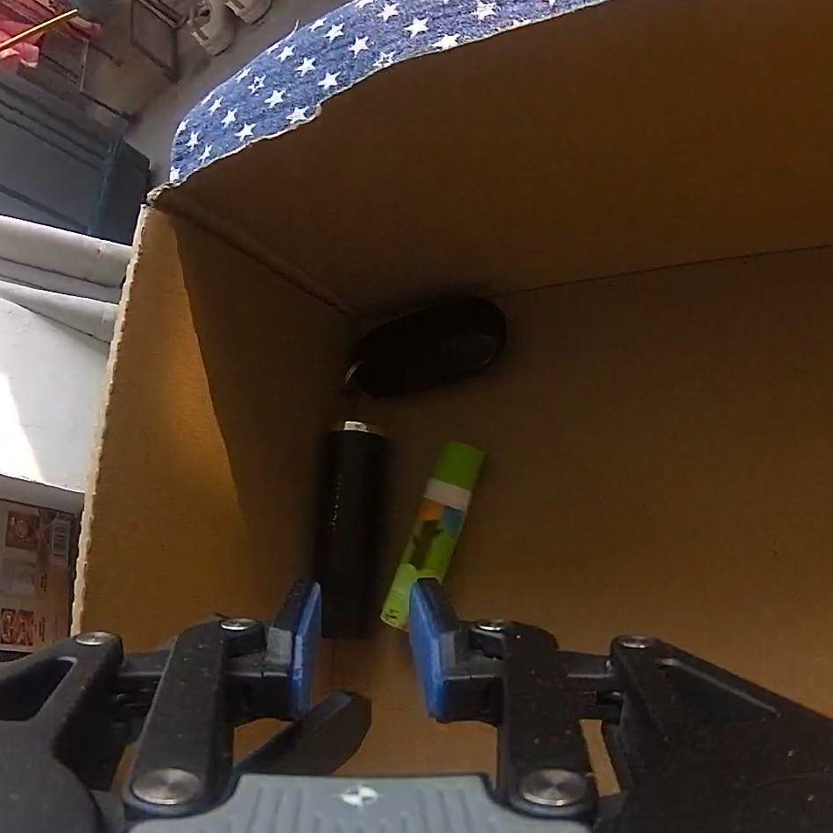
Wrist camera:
Prompt: closest to cam between the cardboard box @ column 613, row 166 and the black oval fob @ column 428, row 346?
Response: The cardboard box.

Prompt: How long is the black cylinder @ column 353, row 531 in reality?
Response: About 8.2 cm.

Prompt: In this picture, how far from the camera is the black cylinder @ column 353, row 531?
Response: About 24.1 cm.

Prompt: Would a ruler show the black cylinder @ column 353, row 531 as wider than 1.7 cm?
Response: Yes.

Prompt: Estimate how far from the lens the green glue stick @ column 433, row 535 is.
Response: About 23.1 cm.

